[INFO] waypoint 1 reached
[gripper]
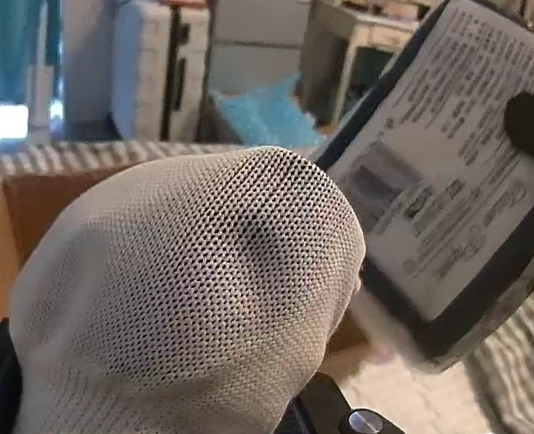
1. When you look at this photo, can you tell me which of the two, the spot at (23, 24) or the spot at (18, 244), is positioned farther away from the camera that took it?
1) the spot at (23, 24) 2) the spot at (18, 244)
1
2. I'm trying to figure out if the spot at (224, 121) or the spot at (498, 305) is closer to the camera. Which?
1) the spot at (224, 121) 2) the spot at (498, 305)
2
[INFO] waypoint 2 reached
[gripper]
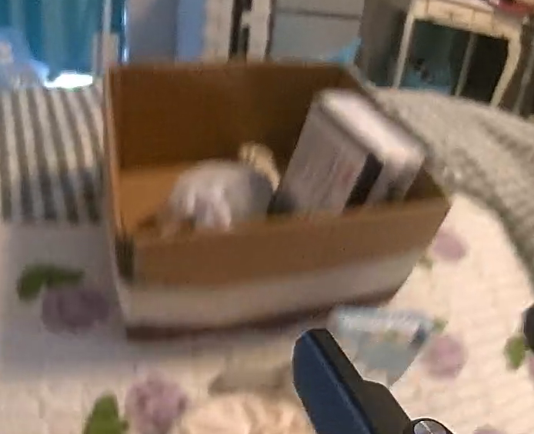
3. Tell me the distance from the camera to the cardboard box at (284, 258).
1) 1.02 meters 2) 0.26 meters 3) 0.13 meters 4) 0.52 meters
2
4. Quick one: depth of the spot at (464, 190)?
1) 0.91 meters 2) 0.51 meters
2
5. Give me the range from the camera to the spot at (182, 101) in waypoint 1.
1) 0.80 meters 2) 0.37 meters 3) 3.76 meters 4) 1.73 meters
4
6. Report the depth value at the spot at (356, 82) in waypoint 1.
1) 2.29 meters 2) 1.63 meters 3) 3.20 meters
1
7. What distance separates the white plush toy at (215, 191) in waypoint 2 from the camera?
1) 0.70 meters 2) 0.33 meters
2
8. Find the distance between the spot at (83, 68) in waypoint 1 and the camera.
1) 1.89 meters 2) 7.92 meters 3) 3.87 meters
1
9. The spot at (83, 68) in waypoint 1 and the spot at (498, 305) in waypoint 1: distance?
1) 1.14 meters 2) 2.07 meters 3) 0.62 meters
2
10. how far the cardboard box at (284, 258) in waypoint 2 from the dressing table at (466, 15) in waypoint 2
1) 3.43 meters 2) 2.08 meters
2
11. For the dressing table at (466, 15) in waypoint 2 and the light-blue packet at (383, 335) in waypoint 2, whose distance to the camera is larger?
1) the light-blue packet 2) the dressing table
2
